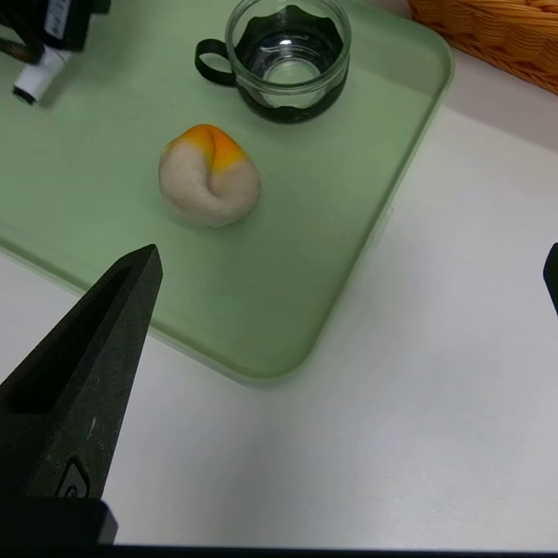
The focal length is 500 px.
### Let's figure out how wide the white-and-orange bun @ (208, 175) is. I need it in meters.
About 0.058 meters.

